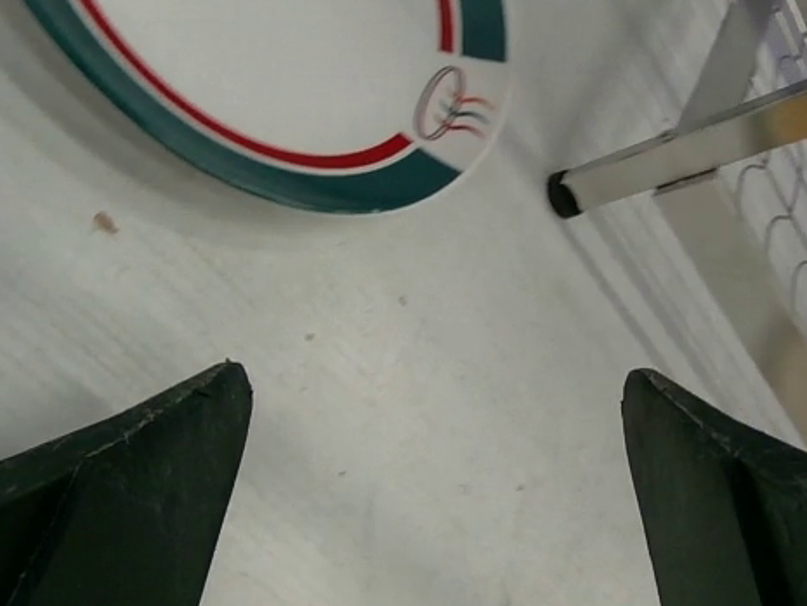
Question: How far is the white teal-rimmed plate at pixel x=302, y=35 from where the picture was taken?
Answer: Approximately 24.3 cm

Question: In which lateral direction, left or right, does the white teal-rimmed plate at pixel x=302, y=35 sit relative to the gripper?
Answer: Left

